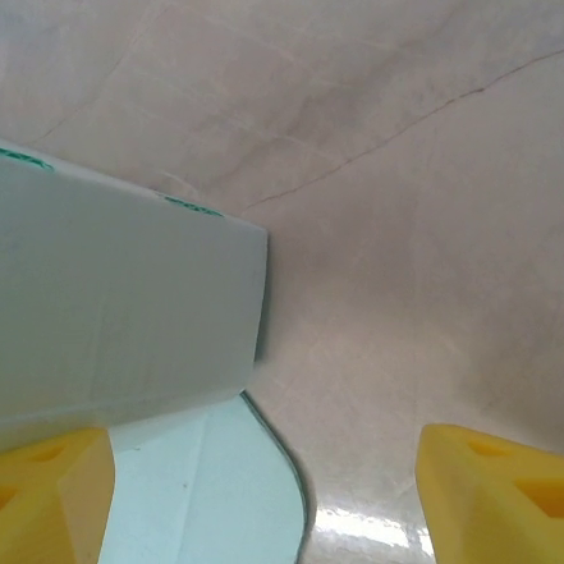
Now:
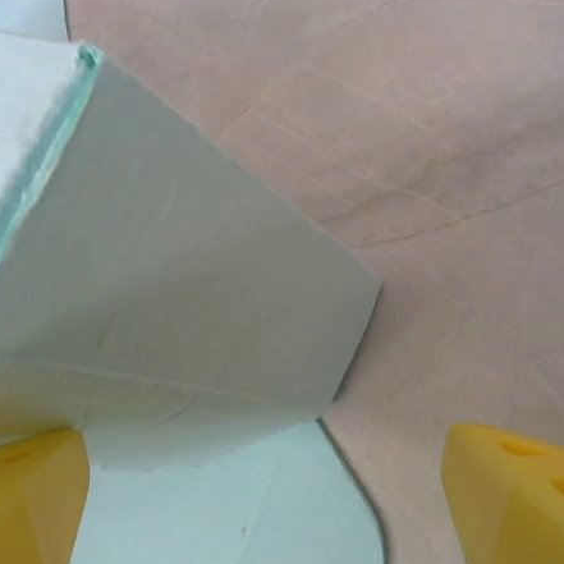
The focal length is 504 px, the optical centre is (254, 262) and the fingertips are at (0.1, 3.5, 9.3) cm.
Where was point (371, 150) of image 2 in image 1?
[246, 94]
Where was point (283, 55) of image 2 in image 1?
out of view
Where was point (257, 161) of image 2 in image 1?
[140, 122]
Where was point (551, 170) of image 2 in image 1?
[428, 96]
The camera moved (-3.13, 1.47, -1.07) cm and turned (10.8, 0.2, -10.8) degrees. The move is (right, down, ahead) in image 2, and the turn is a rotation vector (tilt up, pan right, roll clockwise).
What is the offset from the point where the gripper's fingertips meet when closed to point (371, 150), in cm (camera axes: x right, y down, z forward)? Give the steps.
In image 1: (246, 94)
Lens distortion: small
Without the rotation = (246, 94) rotated by (-10.8, -0.2, 10.8) degrees = (266, 195)
Parallax in x = 266 - 371 = -105 px
Pixels from centre = 266 - 254 = 12 px
Depth = (focal length · move right - pixels from centre · move ahead) / parallax = (504 · (-3.13) - 12 · (-1.07)) / (-105) = (-1577.52 - (-12.84)) / (-105) = -1564.68 / (-105) = 14.9 cm
Right of the camera = (x - centre x) · depth / focal length = (371 - 254) · 14.9 / 504 = 3.5 cm
Down from the camera = (y - centre y) · depth / focal length = (150 - 262) · 14.9 / 504 = -3.3 cm
Offset = (right, down, depth) - fingertips = (3.5, -3.3, 14.9) - (0.1, 3.5, 9.3) = (3.4, -6.8, 5.6) cm
Between the fingers? no
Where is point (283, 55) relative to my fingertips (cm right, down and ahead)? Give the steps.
In image 1: out of view, so can't triangulate
Estimated depth ≈ 17.5 cm
Right of the camera = (x - centre x) · depth / focal length = (283 - 254) · 17.5 / 504 = 1.0 cm
Down from the camera = (y - centre y) · depth / focal length = (55 - 262) · 17.5 / 504 = -7.2 cm
Offset = (right, down, depth) - fingertips = (1.0, -7.2, 17.5) - (0.1, 3.5, 9.3) = (0.9, -10.7, 8.2) cm
Between the fingers? no
